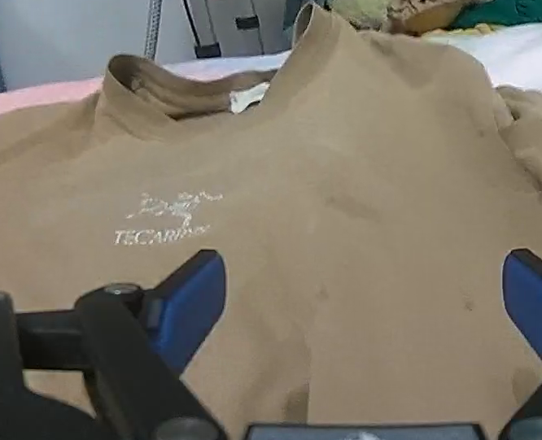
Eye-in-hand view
<question>Is there a tan T-shirt in view? Answer yes or no.</question>
<answer>Yes</answer>
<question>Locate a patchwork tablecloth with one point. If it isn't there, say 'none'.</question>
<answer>none</answer>
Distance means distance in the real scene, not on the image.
<question>distance the spot at (2,80) and the spot at (78,42)
Reply in plain English.</question>
<answer>The distance separating the spot at (2,80) and the spot at (78,42) is roughly 34.1 centimeters.</answer>
